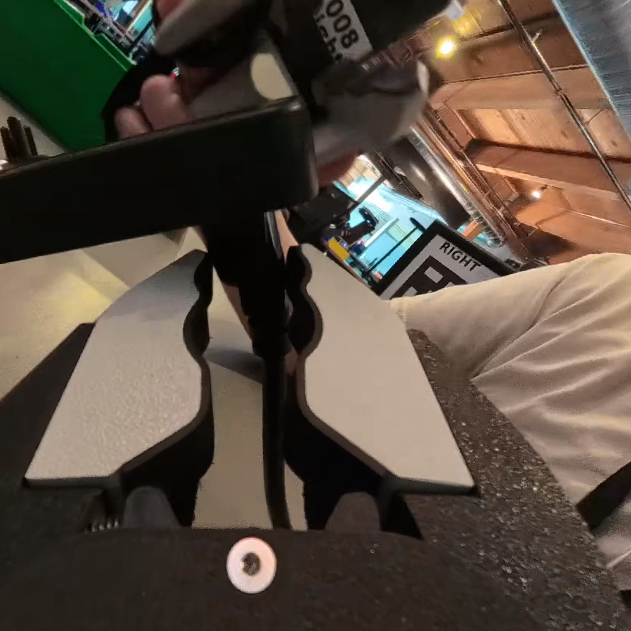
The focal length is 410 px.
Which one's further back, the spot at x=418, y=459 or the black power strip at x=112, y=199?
black power strip at x=112, y=199
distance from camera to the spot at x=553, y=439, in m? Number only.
0.315
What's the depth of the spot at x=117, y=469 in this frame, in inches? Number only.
2.4
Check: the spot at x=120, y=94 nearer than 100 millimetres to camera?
No.
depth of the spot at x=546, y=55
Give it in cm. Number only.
380.7
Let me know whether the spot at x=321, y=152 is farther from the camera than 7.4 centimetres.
Yes.
